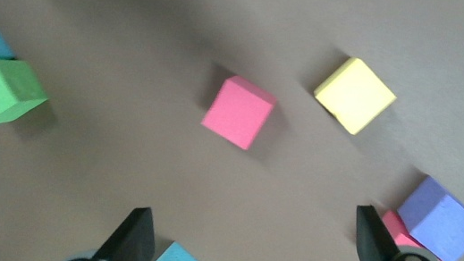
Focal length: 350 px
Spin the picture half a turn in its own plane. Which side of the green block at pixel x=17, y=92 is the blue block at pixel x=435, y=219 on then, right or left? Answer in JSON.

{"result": "left"}

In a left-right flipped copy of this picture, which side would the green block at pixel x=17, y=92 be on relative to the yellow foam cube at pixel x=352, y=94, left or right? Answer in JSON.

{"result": "right"}

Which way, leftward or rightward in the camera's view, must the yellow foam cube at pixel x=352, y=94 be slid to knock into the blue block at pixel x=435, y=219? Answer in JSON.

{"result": "rightward"}

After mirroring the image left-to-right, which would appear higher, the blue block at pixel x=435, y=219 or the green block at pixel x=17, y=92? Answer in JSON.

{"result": "the green block"}

